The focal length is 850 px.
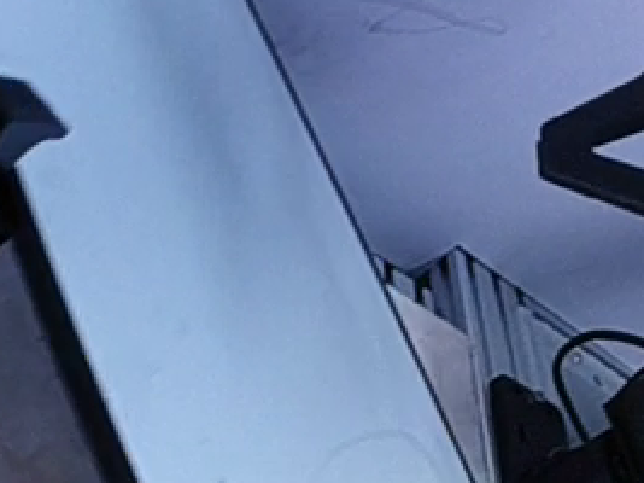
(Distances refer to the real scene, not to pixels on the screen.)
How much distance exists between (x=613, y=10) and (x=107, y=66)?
0.364m

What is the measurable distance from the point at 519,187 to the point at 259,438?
40.3 cm

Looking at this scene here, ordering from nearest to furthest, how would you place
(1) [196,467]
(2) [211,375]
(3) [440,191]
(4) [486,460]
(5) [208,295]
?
(1) [196,467], (2) [211,375], (5) [208,295], (4) [486,460], (3) [440,191]

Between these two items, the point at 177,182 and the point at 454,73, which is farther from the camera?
the point at 454,73

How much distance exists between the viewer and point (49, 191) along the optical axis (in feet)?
0.609

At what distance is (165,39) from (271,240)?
0.084 m

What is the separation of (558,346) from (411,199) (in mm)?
172

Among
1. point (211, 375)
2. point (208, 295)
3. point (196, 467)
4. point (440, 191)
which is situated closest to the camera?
point (196, 467)

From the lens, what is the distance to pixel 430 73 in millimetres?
529

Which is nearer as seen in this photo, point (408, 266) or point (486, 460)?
point (486, 460)

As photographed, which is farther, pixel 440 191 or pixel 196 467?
pixel 440 191

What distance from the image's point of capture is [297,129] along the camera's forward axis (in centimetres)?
44.0

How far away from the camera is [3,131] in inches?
6.13

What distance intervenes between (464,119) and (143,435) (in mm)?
414

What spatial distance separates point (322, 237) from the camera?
387mm

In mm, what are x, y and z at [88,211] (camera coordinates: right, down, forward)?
(-56, -7, 199)

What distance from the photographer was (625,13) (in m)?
0.500

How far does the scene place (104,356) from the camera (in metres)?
0.179

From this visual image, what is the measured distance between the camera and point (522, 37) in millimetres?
511

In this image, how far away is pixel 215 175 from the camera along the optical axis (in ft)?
0.958

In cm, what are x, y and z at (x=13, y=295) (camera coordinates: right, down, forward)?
(-12.1, 2.3, 32.3)

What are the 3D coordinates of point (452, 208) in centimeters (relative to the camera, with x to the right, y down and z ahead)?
(9.3, -2.2, 60.3)

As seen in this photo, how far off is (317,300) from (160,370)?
0.141 metres
